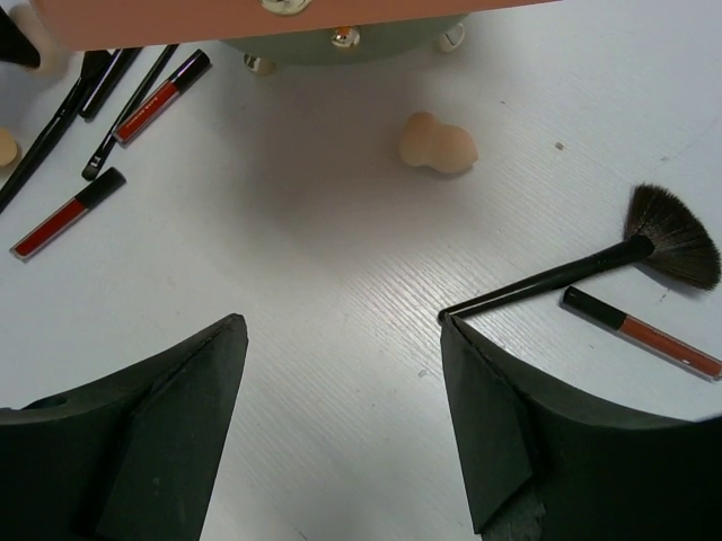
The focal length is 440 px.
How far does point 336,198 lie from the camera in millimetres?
337

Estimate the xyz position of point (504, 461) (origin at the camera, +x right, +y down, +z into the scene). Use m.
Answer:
(0.028, 0.036, 0.085)

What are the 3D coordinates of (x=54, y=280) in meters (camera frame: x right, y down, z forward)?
(-0.243, 0.002, 0.346)

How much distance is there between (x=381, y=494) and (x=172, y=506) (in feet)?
0.716

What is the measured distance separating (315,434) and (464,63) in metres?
0.306

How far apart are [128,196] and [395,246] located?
0.728 ft

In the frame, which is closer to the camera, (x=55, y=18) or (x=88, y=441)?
(x=88, y=441)

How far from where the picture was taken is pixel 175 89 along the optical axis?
371 millimetres

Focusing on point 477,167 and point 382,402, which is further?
point 477,167

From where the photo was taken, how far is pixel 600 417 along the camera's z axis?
0.224ft

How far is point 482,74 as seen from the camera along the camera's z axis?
0.350 metres

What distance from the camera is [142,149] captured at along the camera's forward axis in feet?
1.203

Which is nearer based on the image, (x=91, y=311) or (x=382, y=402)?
(x=382, y=402)

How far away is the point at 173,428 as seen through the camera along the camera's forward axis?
92 millimetres

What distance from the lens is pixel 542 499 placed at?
0.070 meters

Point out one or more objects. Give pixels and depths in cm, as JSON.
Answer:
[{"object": "fan brush", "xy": [587, 263], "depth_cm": 29.6}]

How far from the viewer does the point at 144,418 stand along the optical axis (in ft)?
0.261

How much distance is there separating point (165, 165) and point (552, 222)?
1.003ft
